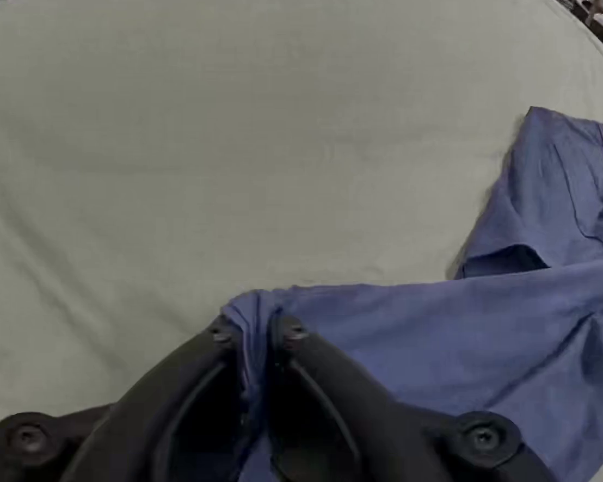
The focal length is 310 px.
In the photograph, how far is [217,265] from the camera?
0.621 ft

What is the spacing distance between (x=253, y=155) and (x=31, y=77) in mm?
309

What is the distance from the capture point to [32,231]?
0.173 meters

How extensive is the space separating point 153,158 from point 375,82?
0.220m

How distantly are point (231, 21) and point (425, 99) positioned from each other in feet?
0.802

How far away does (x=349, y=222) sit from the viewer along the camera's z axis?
0.212 meters

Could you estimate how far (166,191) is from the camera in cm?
20.3

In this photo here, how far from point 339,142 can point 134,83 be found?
0.676 feet

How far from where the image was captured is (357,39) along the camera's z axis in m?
0.303

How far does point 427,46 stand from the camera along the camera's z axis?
0.316 metres

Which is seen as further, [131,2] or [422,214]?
[131,2]

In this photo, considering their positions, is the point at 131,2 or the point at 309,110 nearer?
the point at 309,110

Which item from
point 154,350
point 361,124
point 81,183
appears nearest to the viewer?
point 154,350

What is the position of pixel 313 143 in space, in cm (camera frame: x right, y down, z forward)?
(1.1, -7.5, 23.4)

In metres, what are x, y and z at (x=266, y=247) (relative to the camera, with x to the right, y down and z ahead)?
(-0.022, 0.004, 0.198)

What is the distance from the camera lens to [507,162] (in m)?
0.253

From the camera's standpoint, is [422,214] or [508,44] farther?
[508,44]

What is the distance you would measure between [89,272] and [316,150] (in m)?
0.188

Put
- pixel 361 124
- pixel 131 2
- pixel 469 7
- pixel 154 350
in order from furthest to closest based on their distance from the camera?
pixel 469 7, pixel 131 2, pixel 361 124, pixel 154 350

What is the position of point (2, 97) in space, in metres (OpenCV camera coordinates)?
(-0.351, -0.153, 0.217)

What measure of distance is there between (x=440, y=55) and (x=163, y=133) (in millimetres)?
329

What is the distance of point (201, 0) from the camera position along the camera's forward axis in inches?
12.62

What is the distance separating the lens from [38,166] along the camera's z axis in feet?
0.634
